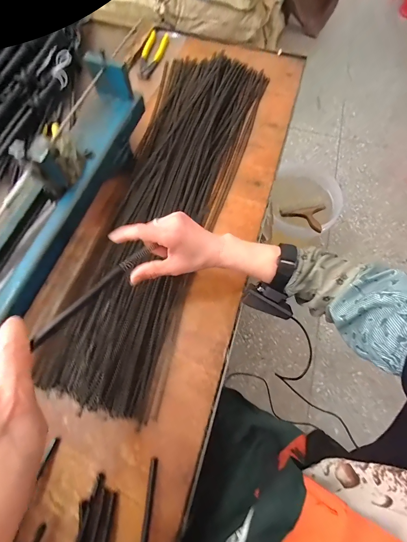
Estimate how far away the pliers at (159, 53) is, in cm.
63.6
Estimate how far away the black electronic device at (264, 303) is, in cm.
37.2
